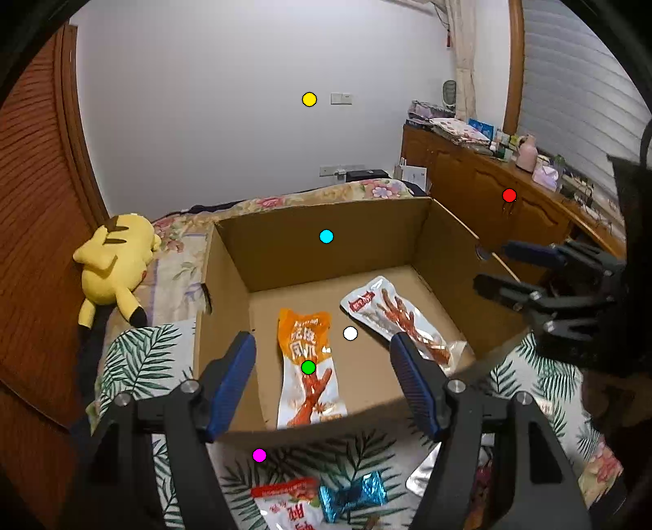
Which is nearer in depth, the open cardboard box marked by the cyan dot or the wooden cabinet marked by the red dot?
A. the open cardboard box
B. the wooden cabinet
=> A
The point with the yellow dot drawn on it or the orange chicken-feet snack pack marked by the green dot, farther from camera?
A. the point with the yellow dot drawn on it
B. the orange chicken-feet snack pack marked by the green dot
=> A
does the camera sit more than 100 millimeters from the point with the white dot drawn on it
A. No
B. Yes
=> B
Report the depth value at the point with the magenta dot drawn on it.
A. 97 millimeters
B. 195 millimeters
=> B
